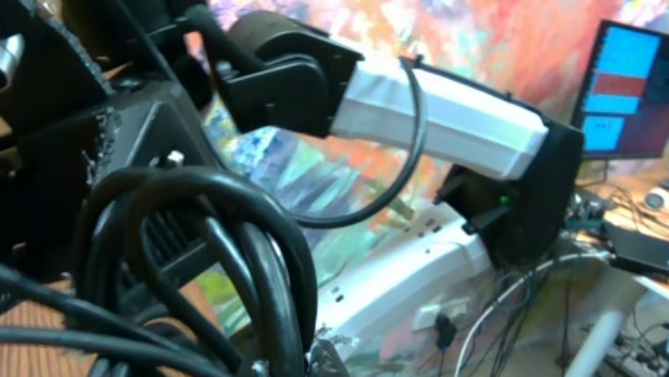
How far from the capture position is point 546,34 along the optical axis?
1.293 m

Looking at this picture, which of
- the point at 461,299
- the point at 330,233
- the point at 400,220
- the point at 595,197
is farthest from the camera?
the point at 461,299

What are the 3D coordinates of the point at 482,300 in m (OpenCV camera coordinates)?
(0.532, 0.407, 1.749)

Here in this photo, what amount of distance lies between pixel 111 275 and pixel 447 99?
26.3 cm

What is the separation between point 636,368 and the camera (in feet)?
7.430

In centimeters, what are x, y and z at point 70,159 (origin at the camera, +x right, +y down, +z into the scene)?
(-10.5, -1.2, 18.0)

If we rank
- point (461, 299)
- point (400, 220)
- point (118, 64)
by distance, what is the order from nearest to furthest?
point (118, 64), point (400, 220), point (461, 299)

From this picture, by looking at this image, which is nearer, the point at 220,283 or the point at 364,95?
the point at 364,95

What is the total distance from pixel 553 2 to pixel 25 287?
1394 millimetres

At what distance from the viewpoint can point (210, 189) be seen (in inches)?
3.73

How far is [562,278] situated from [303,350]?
138.5 centimetres

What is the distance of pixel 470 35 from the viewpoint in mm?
1152

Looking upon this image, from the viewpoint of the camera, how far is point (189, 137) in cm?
16.5

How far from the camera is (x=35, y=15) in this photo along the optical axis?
6.43 inches

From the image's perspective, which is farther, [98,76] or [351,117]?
[351,117]

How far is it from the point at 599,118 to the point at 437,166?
45.1 centimetres

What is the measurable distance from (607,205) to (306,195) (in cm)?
95.5

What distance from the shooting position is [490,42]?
1.199 m

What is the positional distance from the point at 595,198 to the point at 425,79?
1.333 metres

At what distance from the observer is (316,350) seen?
8.3 cm

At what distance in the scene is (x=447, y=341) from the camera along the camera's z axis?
1.700 meters

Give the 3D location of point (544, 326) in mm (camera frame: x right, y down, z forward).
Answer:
(652, 431, 1509)

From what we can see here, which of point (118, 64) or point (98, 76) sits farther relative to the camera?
point (118, 64)
